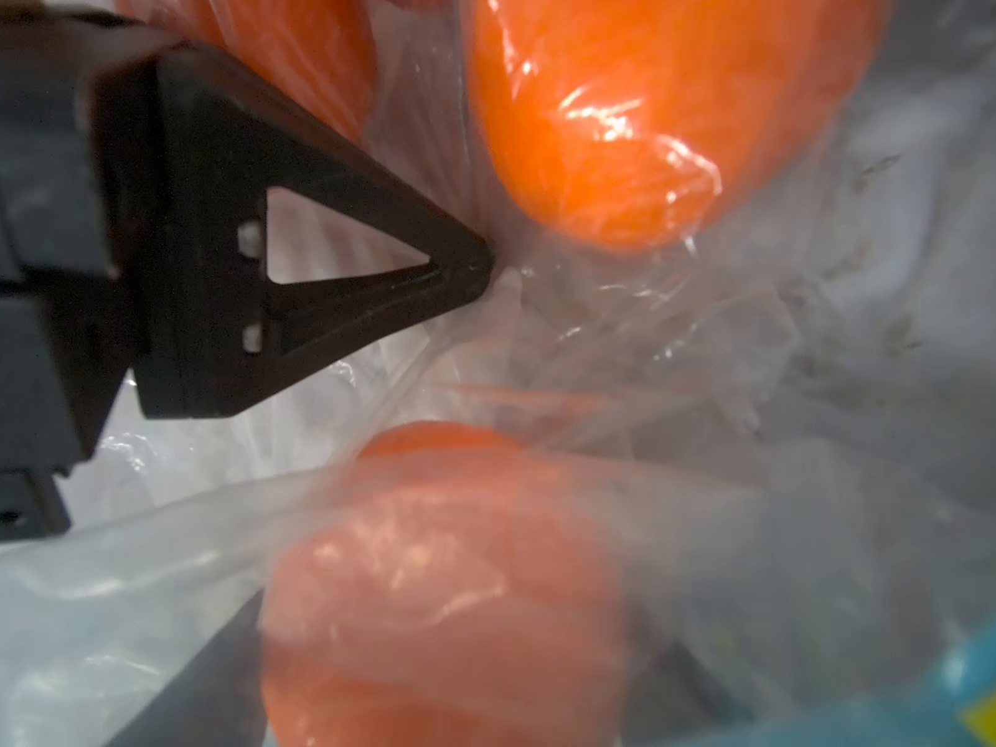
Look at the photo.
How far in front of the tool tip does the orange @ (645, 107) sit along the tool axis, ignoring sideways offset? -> 0.8 cm
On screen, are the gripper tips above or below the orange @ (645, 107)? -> below
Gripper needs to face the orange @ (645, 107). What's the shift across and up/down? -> right 2.9 cm / up 9.3 cm
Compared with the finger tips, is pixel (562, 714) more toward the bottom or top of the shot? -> bottom
